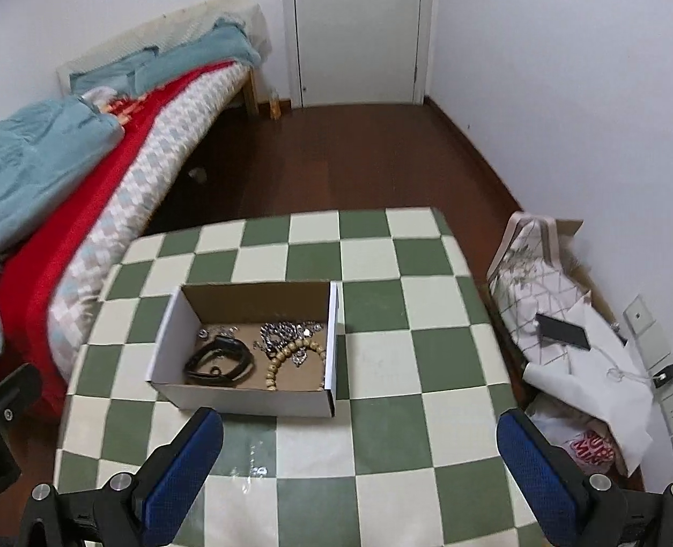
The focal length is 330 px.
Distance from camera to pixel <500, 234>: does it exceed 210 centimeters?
nope

